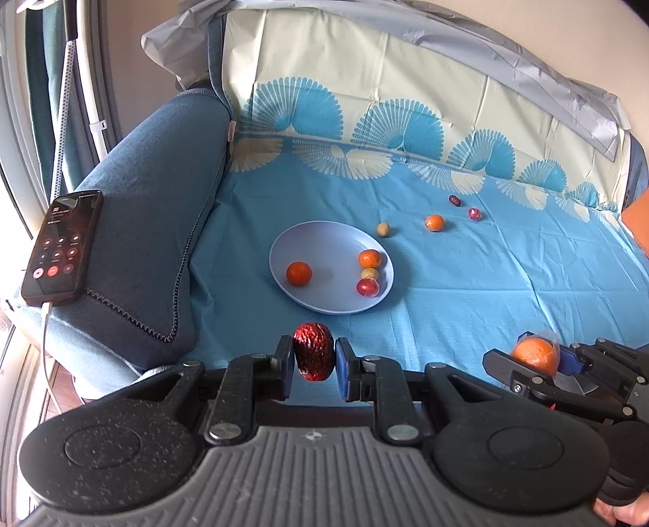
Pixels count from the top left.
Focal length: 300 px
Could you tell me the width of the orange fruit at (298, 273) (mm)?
38 millimetres.
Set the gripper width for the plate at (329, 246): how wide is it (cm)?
19.7 centimetres.
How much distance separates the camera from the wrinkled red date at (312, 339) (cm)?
13.5 centimetres.
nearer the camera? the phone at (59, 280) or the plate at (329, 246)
The phone.
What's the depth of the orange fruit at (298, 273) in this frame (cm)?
44.3 centimetres.
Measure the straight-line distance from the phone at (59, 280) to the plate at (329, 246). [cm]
41.1 centimetres.
